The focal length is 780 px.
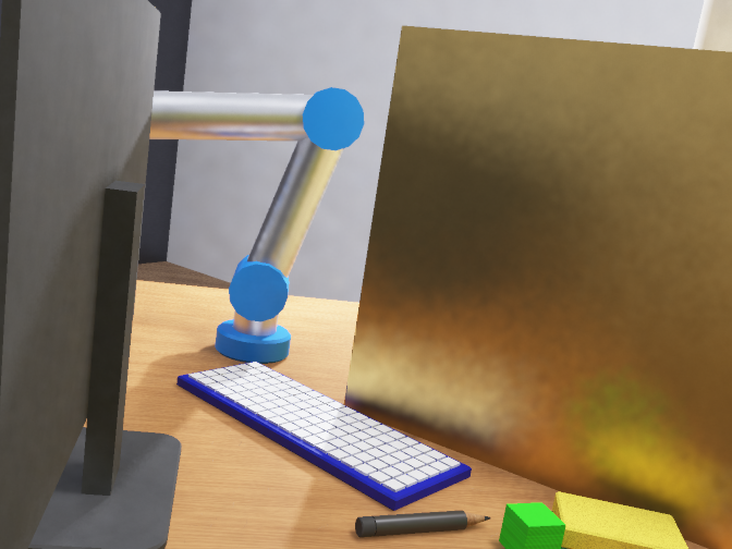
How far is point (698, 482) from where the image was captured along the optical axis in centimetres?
78.0

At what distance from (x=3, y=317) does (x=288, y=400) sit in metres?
0.60

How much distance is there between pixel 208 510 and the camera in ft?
2.30

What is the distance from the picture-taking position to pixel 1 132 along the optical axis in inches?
13.64

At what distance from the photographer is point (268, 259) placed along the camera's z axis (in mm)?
1088

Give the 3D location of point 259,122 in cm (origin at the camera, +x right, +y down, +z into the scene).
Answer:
(-14.1, -20.2, 103.3)

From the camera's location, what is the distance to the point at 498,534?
743 mm

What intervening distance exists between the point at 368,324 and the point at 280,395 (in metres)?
0.14

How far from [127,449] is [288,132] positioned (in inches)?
18.85

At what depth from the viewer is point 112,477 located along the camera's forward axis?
0.68 m

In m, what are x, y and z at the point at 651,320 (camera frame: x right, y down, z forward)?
(0.283, 0.046, 0.787)

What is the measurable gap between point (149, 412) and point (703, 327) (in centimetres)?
59.3

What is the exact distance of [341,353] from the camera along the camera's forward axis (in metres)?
1.21

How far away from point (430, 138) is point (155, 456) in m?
0.45

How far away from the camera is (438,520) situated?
28.40 inches

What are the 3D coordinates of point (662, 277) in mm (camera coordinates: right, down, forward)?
(290, 3, 777)

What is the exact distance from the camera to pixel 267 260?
3.570 ft

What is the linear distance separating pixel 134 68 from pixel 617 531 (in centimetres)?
62.1
